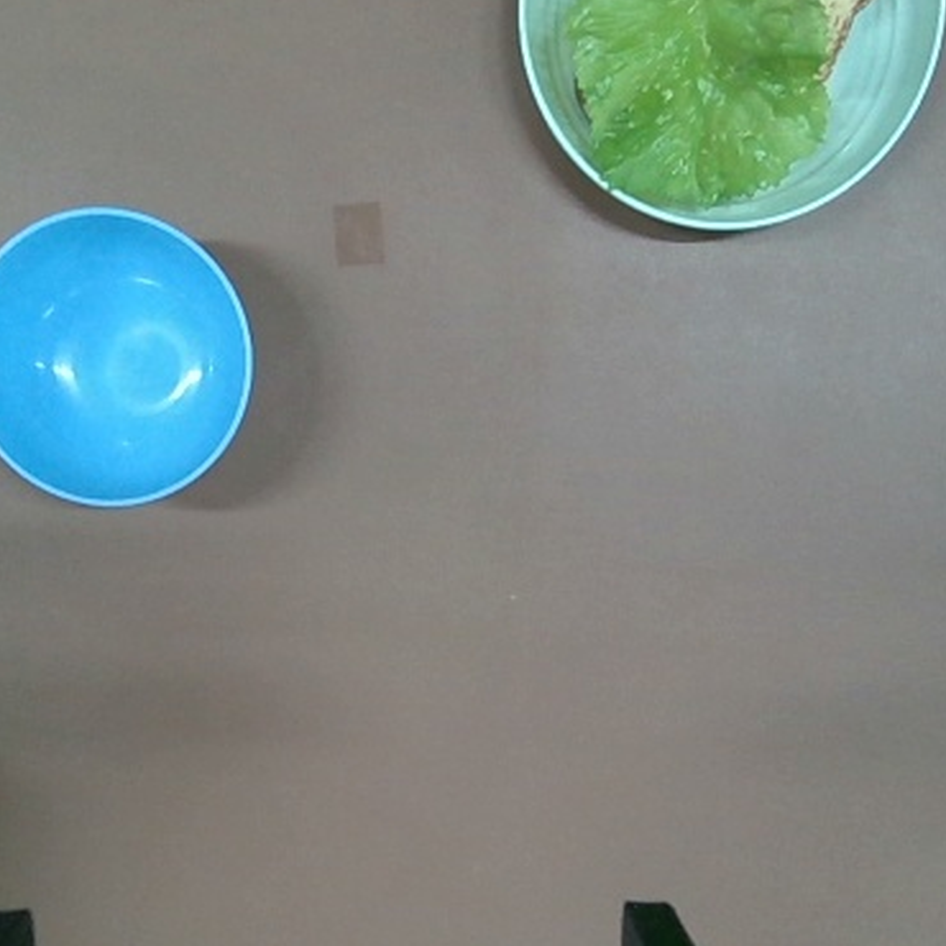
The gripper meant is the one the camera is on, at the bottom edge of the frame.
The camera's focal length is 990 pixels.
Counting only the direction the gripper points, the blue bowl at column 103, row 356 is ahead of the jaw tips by 13.7 in.
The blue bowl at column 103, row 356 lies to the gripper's left.
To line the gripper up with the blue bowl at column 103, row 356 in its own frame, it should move 5.4 in to the left and 5.1 in up.
